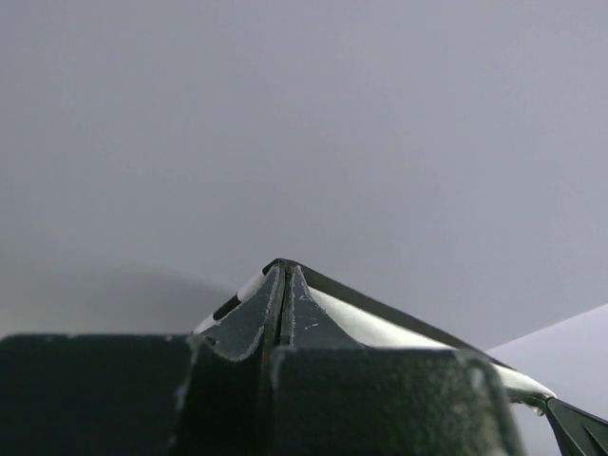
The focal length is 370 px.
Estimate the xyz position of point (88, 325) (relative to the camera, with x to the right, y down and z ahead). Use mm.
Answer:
(-256, 114, 441)

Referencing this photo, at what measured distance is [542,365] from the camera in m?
0.73

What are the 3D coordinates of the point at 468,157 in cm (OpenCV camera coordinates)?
(14.9, -6.6, 33.2)

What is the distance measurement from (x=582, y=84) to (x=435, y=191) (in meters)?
0.14

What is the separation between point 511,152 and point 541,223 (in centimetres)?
14.9

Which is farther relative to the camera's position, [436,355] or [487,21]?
[487,21]

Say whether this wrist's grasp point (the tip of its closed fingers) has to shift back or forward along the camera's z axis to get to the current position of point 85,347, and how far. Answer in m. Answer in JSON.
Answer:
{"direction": "back", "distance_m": 0.116}

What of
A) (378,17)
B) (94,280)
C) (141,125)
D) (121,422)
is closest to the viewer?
(121,422)

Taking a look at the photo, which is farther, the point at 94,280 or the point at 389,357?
the point at 94,280

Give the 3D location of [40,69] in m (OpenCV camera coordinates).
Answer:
(-0.153, -0.094, 0.214)

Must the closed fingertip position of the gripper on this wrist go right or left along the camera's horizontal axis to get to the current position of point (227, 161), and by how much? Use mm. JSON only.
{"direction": "left", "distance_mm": 52}

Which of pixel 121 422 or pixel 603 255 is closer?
pixel 121 422

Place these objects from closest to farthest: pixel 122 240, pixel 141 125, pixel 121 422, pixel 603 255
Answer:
pixel 121 422
pixel 141 125
pixel 122 240
pixel 603 255

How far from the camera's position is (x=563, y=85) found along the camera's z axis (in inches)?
11.44

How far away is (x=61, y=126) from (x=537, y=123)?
0.37 m

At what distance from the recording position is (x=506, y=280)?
54.0 cm

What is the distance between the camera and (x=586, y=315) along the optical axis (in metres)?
0.71

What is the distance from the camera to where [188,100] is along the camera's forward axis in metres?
0.24

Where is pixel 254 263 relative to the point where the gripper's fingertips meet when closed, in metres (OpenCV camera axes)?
(-0.046, 0.018, 0.248)

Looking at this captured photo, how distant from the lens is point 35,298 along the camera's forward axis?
384 millimetres

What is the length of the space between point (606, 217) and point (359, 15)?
0.42 metres

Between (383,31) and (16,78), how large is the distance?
22.2 cm

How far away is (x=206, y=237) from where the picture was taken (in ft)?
1.15

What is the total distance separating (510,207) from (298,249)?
0.24 m

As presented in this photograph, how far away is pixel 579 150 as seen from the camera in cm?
35.3

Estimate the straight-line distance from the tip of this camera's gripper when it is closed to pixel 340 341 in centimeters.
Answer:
7.3

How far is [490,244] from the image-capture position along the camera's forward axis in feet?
1.49
